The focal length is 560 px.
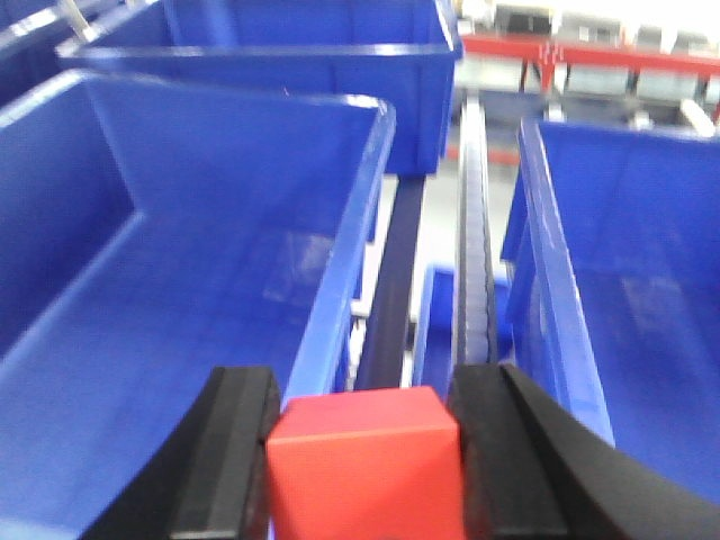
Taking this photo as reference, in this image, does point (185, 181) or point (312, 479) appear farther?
point (185, 181)

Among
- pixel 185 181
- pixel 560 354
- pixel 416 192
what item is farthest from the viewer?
pixel 416 192

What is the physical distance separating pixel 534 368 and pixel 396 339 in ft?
0.412

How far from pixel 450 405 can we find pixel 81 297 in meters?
0.541

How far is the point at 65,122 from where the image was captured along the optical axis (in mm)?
564

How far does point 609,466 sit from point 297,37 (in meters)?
0.950

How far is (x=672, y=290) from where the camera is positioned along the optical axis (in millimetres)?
605

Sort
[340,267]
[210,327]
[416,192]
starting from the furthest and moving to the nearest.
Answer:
[416,192]
[210,327]
[340,267]

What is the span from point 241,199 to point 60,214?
0.604 feet

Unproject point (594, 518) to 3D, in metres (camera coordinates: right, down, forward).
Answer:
(0.027, 0.031, 0.065)

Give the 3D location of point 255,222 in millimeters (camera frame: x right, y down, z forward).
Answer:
(-123, -33, 659)

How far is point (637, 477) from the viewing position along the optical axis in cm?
7.3

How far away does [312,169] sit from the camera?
609 millimetres

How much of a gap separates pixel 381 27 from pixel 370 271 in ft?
1.673

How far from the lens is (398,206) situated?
2.249 feet

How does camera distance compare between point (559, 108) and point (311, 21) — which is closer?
point (311, 21)

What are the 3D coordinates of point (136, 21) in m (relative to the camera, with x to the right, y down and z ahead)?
(-0.320, -0.329, 0.808)

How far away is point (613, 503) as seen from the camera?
0.215ft

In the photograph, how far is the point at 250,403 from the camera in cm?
10.0

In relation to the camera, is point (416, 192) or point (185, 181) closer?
point (185, 181)

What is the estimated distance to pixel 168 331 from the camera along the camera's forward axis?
523 mm

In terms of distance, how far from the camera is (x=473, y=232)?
69.0 centimetres

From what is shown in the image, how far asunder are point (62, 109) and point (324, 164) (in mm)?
266
